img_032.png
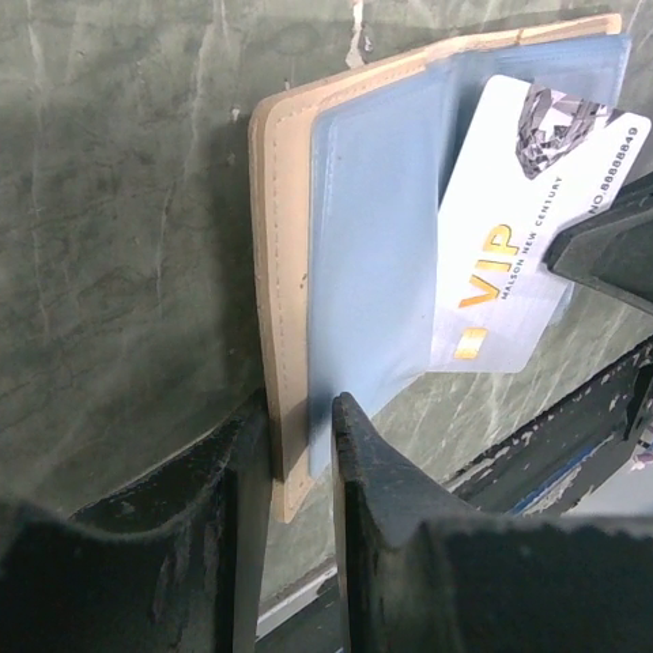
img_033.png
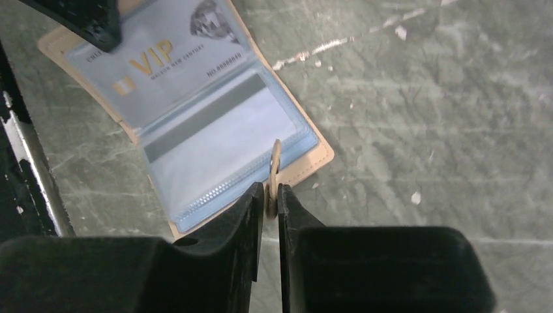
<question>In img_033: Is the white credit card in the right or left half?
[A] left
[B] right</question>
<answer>[A] left</answer>
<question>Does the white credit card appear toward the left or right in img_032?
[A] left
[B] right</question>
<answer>[B] right</answer>
